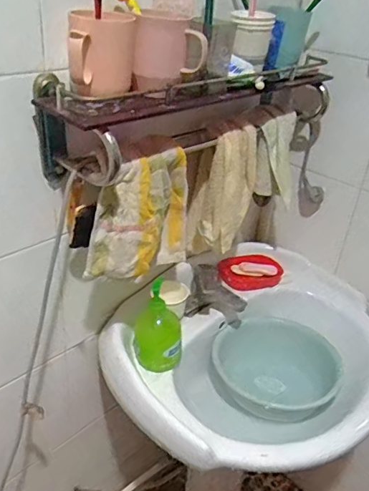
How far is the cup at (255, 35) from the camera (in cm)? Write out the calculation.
Edges: (256, 10), (256, 66)
True size ≈ 9.3 cm
Size in pixels = 66 − 10 = 56 px
Focal length ≈ 450 px
Distance = focal length × true size ÷ size in pixels = 450 × 9.3 ÷ 56 = 74.7 cm
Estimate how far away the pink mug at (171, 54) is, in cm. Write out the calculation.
Edges: (151, 9), (151, 90)
True size ≈ 10.9 cm
Size in pixels = 90 − 9 = 81 px
Distance = focal length × true size ÷ size in pixels = 450 × 10.9 ÷ 81 = 60.6 cm
